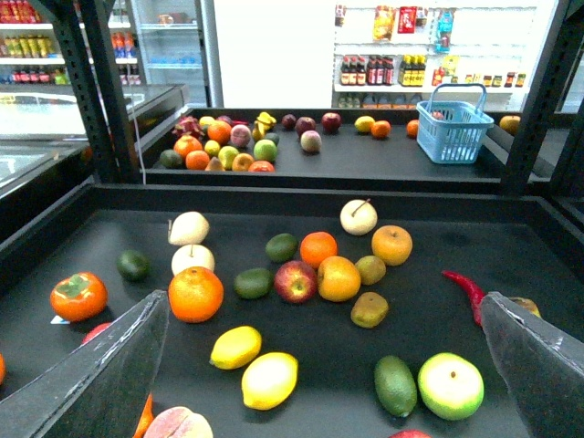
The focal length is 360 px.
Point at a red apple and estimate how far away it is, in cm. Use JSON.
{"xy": [295, 281], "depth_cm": 68.6}
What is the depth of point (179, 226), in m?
0.840
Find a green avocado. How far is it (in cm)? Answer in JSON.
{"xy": [395, 385], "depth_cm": 50.5}
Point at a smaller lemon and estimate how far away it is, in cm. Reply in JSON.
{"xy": [235, 346], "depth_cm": 56.0}
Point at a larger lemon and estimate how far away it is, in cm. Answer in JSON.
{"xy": [268, 380], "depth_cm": 50.7}
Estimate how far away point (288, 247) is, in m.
0.803
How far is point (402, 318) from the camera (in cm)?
66.6
